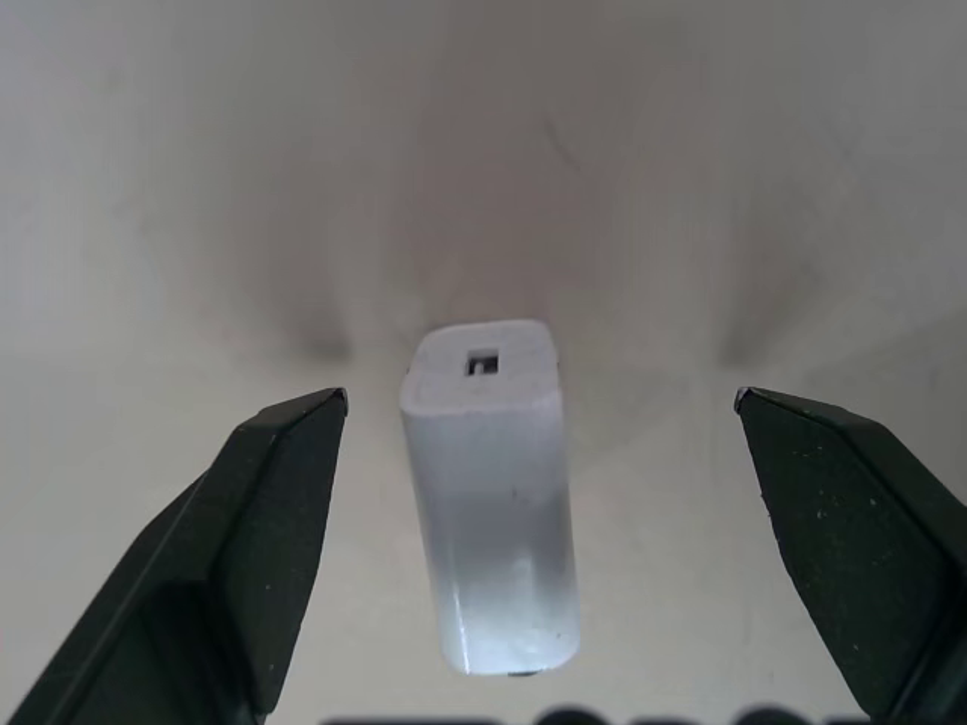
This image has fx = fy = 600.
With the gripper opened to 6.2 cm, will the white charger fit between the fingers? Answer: yes
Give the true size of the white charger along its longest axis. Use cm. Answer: 6.4
